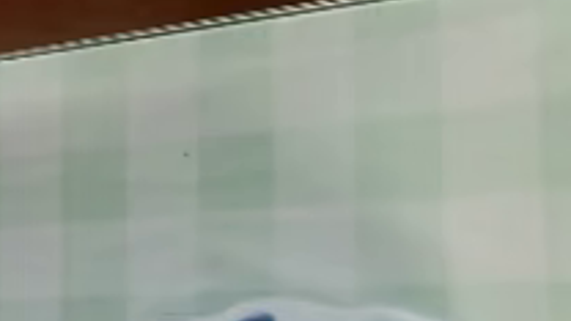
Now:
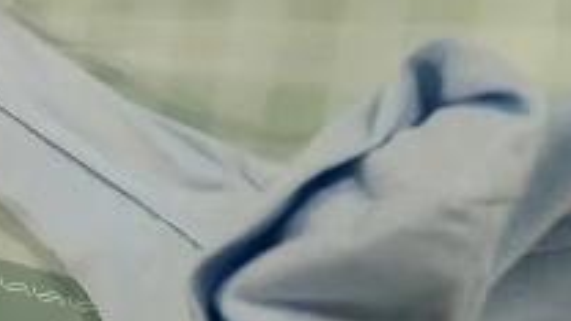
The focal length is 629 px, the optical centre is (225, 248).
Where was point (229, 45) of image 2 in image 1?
out of view
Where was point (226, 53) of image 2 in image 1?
out of view
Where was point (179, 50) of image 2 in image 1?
out of view
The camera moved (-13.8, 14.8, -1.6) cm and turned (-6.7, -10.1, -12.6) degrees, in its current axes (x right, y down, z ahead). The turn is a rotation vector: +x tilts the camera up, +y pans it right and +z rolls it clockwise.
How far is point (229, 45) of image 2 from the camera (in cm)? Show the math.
Same point in image 1: out of view, so can't triangulate
Depth by eye ≈ 43.0 cm
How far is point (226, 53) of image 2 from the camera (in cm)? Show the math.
Same point in image 1: out of view, so can't triangulate
Depth by eye ≈ 43.0 cm
